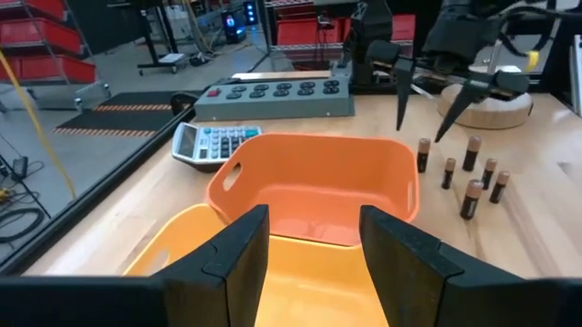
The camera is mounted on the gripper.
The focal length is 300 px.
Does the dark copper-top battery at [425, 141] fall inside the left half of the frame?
No
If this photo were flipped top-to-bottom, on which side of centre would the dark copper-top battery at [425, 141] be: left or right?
Right
